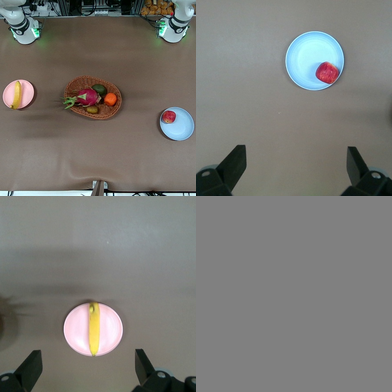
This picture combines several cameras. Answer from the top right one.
Question: Tell me how the hand must move, in its own frame, to be at the apple near (327, 71). (in inches)
Answer: The apple near (327, 71) is 3.0 in to the right, 3.6 in up and 16.0 in forward.

